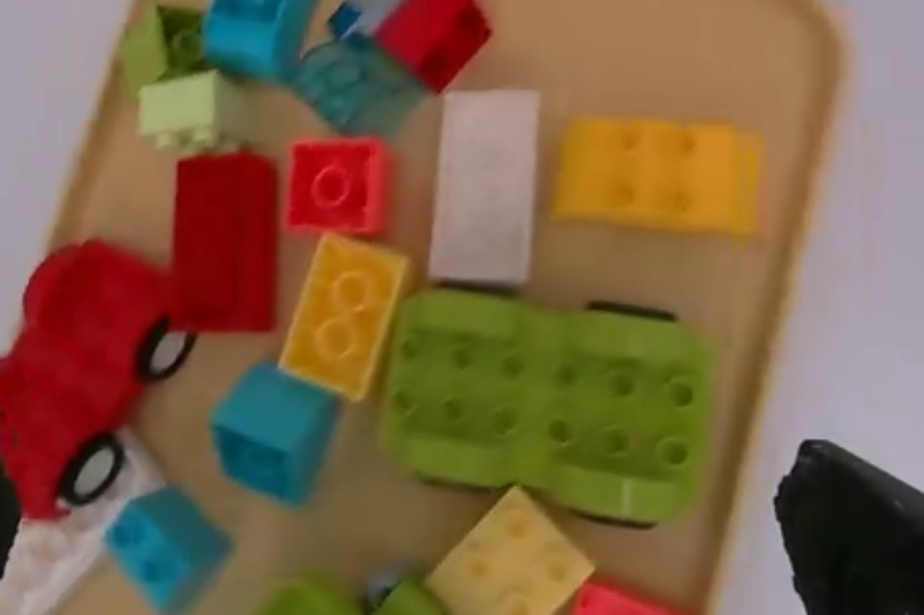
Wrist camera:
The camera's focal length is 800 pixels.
range to the white block at (483, 225) from gripper tips	171 millimeters
L/R of the yellow curved block at (647, 174) w.r.t. gripper	right
fingertip approach offset of the yellow curved block at (647, 174)	150 millimeters
end effector tip to the smaller yellow-orange block at (356, 278) distance	169 millimeters
